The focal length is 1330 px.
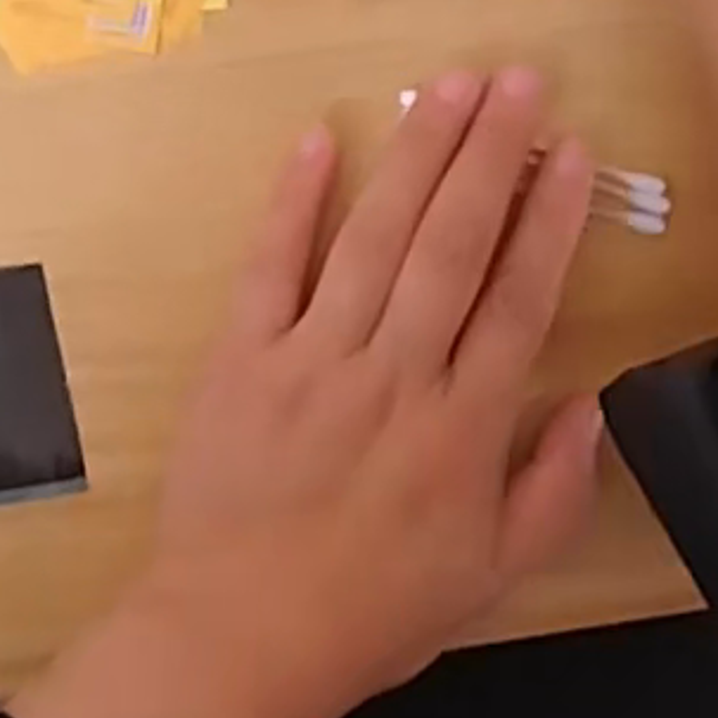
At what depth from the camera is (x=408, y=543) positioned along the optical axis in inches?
12.51

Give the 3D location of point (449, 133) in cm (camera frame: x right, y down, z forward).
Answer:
(2.2, -5.5, 32.1)

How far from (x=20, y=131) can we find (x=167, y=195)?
39 mm

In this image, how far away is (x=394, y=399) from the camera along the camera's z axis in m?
0.32

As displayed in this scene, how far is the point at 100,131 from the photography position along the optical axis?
32.7cm

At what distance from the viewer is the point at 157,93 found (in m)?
0.33

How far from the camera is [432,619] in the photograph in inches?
12.82

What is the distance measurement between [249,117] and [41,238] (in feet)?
0.20

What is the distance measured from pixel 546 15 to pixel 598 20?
0.01m

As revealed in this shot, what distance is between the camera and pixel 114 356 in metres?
0.34

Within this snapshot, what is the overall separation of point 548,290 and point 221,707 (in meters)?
0.12

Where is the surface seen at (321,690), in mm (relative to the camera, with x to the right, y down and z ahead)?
(-9, 76, 313)

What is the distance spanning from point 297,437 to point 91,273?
0.224 feet

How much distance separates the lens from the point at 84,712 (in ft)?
0.97

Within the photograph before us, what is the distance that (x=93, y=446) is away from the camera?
0.34 m

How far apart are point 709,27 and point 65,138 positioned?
0.16 meters

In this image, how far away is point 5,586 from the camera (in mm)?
345

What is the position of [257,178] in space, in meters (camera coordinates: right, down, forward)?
(-0.026, -0.045, 0.332)
